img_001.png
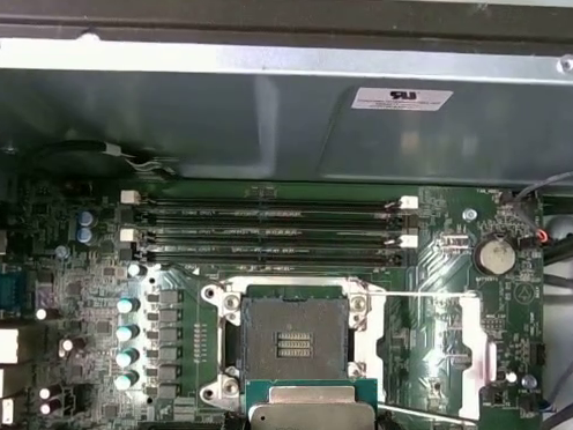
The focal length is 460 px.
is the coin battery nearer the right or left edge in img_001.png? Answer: right
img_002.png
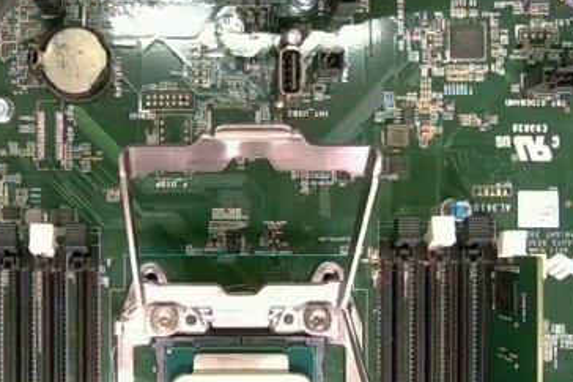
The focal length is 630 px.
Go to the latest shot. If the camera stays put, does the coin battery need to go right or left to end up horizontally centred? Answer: right
